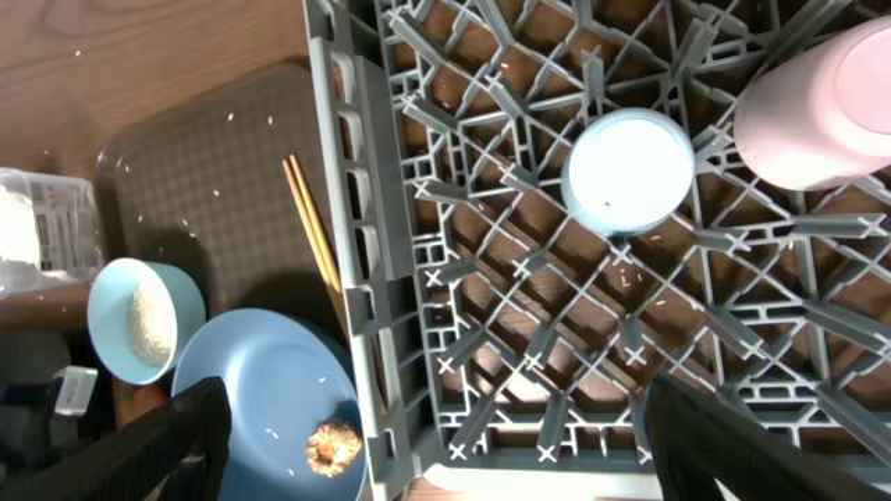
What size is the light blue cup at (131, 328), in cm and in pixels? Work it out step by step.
Physical size ≈ 12.3 cm
Edges: (106, 366), (173, 265)
Size in the image = √((173 − 106)² + (366 − 265)²) = 121 px
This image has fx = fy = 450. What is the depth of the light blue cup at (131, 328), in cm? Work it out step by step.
Depth = focal length × physical size ÷ size in the image = 450 × 12.3 ÷ 121 = 45.7 cm
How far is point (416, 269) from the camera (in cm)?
35.5
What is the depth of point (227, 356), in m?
0.41
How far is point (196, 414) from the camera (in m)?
0.09
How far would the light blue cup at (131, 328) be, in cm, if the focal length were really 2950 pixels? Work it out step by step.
Depth = focal length × physical size ÷ size in the image = 2950 × 12.3 ÷ 121 = 299.9 cm
